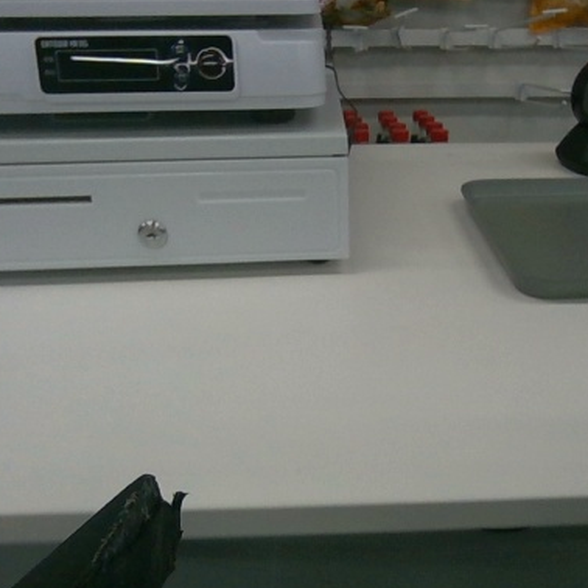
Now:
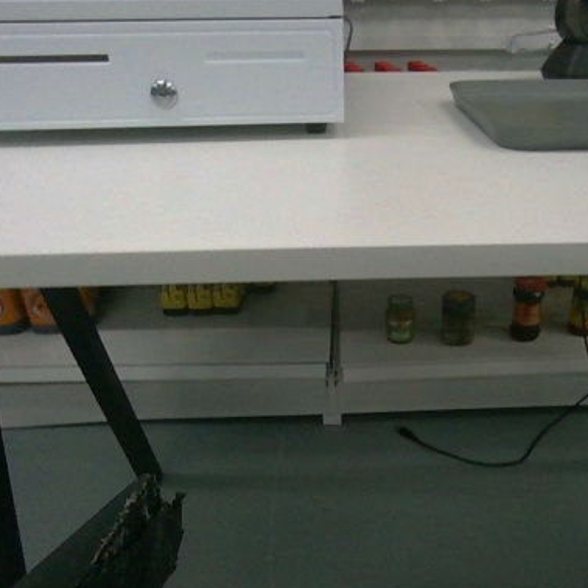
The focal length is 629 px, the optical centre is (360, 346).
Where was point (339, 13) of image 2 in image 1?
[344, 151]
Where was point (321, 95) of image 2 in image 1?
[324, 232]
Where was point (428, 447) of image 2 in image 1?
hidden
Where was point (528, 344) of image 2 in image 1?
hidden
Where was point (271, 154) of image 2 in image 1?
[269, 304]
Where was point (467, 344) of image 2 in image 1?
hidden
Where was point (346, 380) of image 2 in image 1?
hidden
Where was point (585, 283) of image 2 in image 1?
out of view
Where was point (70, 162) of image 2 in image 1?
[52, 317]
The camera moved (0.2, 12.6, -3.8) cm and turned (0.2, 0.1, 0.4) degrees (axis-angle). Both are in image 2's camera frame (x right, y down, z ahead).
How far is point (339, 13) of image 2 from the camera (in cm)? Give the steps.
In image 1: (344, 151)
Lens distortion: small
Without the rotation = (344, 151) rotated by (-0.2, -0.1, -0.4) degrees = (342, 154)
Shift in y = 154 − 13 = 141 px
Pixels from centre = 154 − 346 = -192 px
Depth = (focal length × move down − pixels from centre × move ahead) ÷ shift = (629 × 12.6 − (-192) × (-3.8)) ÷ 141 = (7925.4 − 729.6) ÷ 141 = 7195.8 ÷ 141 = 51.0 cm
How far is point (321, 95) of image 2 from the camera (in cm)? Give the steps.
In image 1: (324, 232)
Lens distortion: small
Without the rotation = (324, 232) rotated by (-0.2, -0.1, -0.4) degrees = (322, 235)
Shift in y = 235 − 95 = 140 px
Pixels from centre = 235 − 346 = -111 px
Depth = (focal length × move down − pixels from centre × move ahead) ÷ shift = (629 × 12.6 − (-111) × (-3.8)) ÷ 140 = (7925.4 − 421.8) ÷ 140 = 7503.6 ÷ 140 = 53.6 cm
